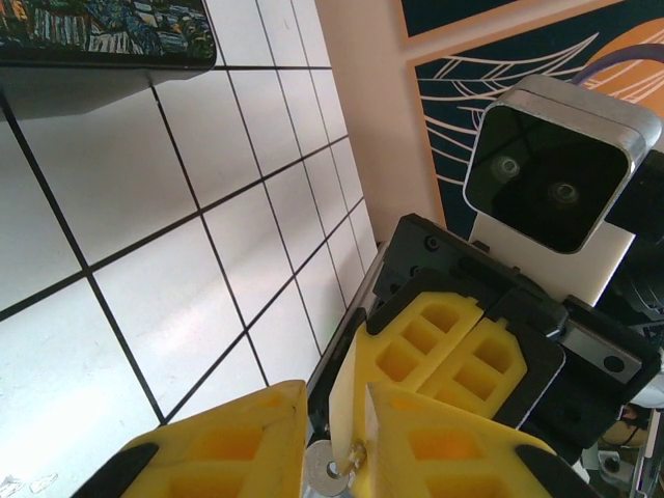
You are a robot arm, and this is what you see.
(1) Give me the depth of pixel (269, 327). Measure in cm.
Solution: 35.9 centimetres
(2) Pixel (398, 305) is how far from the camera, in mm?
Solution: 134 millimetres
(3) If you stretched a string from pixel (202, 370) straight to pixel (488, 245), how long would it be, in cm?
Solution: 20.3 centimetres
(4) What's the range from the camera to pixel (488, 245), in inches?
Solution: 6.7 inches
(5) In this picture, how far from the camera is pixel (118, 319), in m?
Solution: 0.223 metres
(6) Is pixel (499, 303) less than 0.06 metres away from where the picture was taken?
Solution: no
